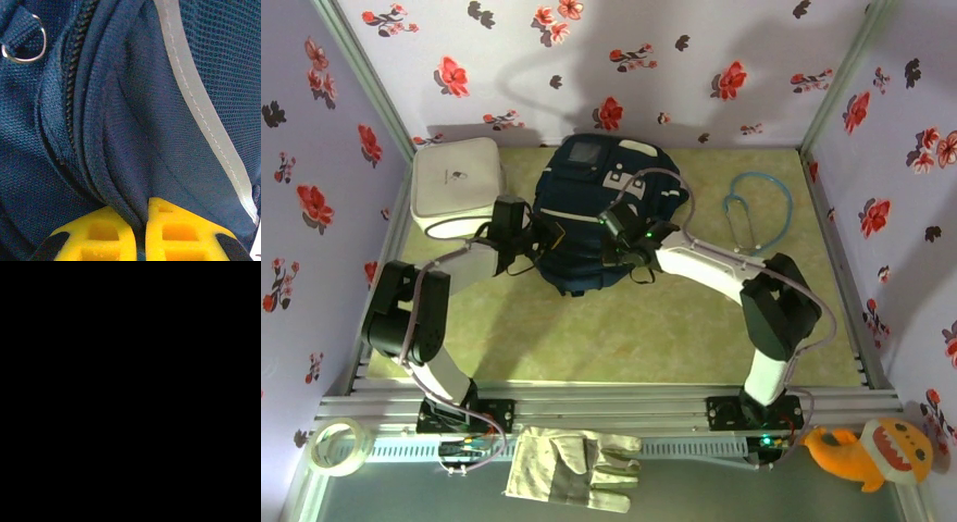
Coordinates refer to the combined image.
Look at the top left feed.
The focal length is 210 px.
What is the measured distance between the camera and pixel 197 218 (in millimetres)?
71

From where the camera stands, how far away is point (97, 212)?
0.253ft

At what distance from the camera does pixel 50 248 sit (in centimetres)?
5.7

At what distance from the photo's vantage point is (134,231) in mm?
68

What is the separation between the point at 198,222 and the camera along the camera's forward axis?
68 millimetres

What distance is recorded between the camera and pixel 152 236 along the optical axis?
0.062 meters

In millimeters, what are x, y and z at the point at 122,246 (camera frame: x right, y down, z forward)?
(-2, 31, 58)

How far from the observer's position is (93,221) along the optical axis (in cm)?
7.1

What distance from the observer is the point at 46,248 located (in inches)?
2.24

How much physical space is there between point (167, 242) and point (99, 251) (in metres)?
0.019

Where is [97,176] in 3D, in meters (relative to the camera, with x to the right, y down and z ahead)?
(-0.010, 0.014, 0.066)

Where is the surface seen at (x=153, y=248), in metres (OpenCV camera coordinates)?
(0.006, 0.031, 0.056)

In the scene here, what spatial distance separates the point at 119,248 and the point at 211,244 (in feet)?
0.081

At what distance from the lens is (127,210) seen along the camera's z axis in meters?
0.073
